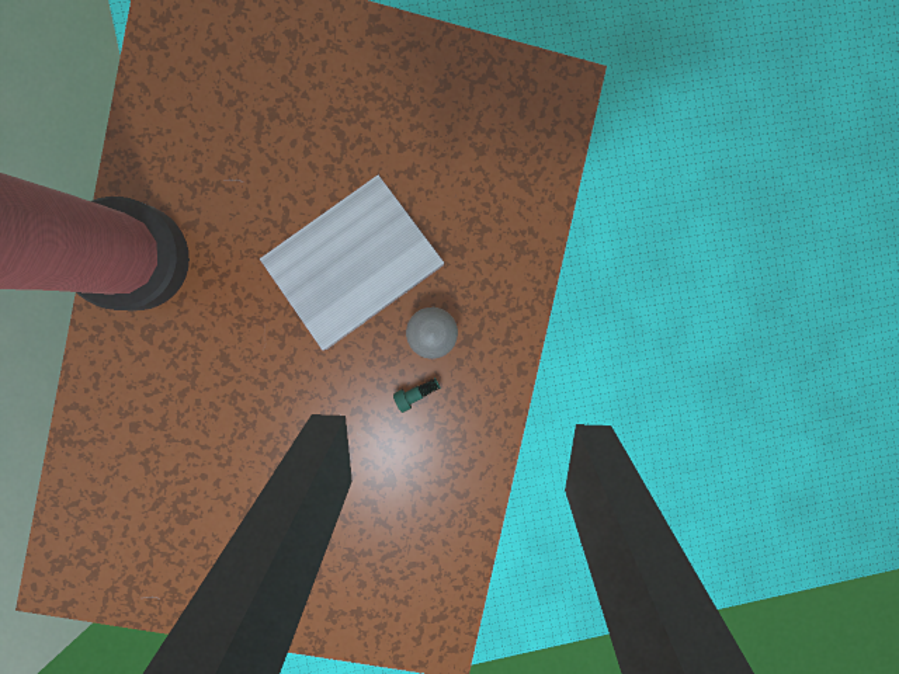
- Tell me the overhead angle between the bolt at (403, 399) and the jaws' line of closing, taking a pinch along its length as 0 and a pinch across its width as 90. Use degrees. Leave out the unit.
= 28
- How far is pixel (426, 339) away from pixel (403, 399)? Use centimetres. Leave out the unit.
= 6.0
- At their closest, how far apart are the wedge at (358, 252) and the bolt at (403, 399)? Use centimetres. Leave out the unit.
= 6.4
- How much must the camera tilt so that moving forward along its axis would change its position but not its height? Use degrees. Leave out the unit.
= 86
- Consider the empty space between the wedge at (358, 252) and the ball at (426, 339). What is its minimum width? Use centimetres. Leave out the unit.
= 2.0
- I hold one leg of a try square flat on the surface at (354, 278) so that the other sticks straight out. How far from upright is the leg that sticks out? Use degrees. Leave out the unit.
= 10
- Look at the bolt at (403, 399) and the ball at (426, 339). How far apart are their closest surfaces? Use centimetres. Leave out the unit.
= 1.9
